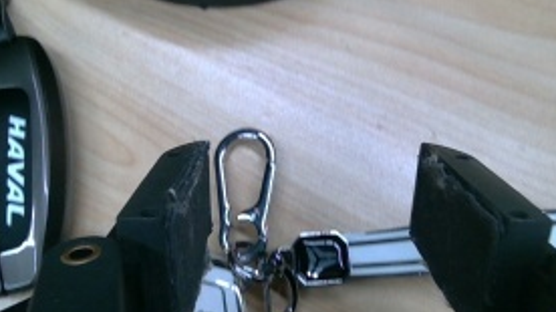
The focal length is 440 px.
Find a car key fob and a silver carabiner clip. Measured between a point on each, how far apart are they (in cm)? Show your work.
Car key fob: at (1, 123), depth: about 14.3 cm
Silver carabiner clip: at (244, 252), depth: about 13.7 cm
Gap across the image: about 9.0 cm
Depth gap = 14.3 - 13.7 = 0.6 cm
Straight-line distance = sqrt(gap across the image^2 + depth gap^2) = sqrt(9.0^2 + 0.6^2) = 9.0 cm
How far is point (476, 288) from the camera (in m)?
0.076
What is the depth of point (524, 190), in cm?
15.6
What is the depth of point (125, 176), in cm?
15.3
